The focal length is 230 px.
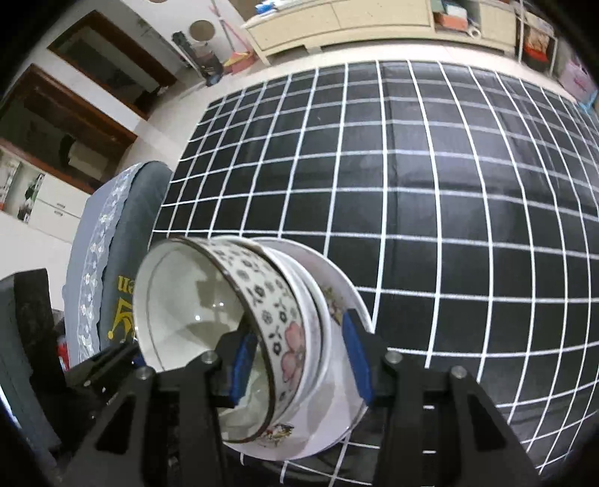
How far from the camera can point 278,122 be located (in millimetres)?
311

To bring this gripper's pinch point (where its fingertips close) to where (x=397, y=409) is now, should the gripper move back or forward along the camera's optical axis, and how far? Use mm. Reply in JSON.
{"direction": "back", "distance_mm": 77}

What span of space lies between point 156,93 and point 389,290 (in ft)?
12.777

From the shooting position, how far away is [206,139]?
1.227 ft

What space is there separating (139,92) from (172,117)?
5.828 feet

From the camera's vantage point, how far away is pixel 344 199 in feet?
0.774

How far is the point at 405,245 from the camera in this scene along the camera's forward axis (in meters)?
0.200

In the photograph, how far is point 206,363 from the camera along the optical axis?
0.073 m

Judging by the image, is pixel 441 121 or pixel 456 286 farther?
pixel 441 121

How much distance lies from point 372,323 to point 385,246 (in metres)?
0.072

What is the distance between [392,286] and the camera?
19.4cm

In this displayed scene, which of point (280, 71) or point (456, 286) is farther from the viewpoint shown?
point (280, 71)

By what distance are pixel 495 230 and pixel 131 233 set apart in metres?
0.595

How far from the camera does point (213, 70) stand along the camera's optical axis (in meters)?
1.359

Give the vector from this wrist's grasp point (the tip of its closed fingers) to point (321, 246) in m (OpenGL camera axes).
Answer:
(0.020, 0.044, -0.102)

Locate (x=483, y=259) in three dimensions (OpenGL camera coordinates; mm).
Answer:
(171, -5, -165)

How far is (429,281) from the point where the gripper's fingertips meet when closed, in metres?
0.126

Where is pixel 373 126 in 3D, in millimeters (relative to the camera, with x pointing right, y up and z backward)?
(92, 160, -248)

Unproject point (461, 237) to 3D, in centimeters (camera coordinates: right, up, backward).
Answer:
(15.2, 1.5, -17.9)

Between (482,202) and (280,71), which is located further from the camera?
(280,71)

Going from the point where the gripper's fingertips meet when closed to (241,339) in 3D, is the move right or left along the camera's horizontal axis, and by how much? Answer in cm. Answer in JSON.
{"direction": "left", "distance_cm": 2.7}

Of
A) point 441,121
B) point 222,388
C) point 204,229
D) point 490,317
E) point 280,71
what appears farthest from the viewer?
point 280,71

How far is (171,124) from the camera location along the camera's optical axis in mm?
1496

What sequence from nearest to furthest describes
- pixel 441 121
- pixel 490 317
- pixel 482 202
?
1. pixel 490 317
2. pixel 482 202
3. pixel 441 121

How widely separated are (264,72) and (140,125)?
1929 mm

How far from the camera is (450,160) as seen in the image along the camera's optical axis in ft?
0.655

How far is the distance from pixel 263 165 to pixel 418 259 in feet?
0.742
